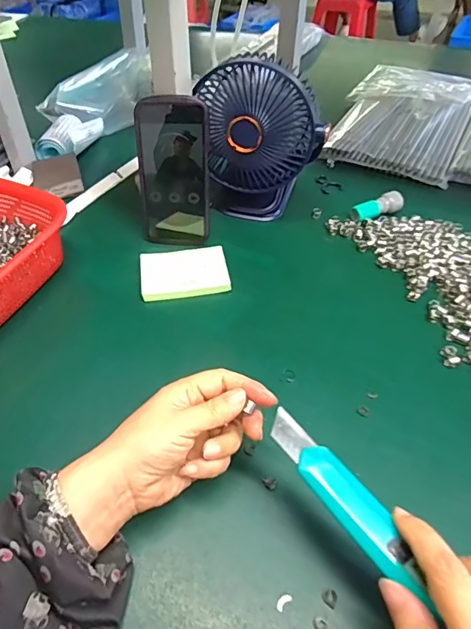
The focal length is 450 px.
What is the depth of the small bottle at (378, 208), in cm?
54.5
